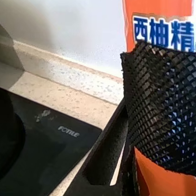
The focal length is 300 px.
Out of the point at [83, 135] and the point at [78, 54], which one is the farther away?
Options: the point at [78, 54] | the point at [83, 135]
the point at [78, 54]

camera to the point at [79, 39] distance pls
Options: 0.243 metres | 0.446 metres
0.446 metres

From where this photo was taken, how far away is the point at [28, 66]?
Options: 1.080 metres | 0.529 metres
0.529 metres

The point at [42, 176] closer than 0.1 metres to the lens?
Options: No | Yes
No

Between the point at [104, 89] and the point at [27, 64], which is nearer the lens?
Options: the point at [104, 89] | the point at [27, 64]
the point at [104, 89]

If you measured straight from the point at [27, 64] to the point at [83, 135] with a ruler, what would you get?
Options: 0.288 metres | 0.125 metres | 0.083 metres | 0.190 metres
0.190 metres

Please determine how far apart the point at [42, 176] and the point at [28, 66] are.
Options: 0.229 metres | 0.470 metres
0.229 metres

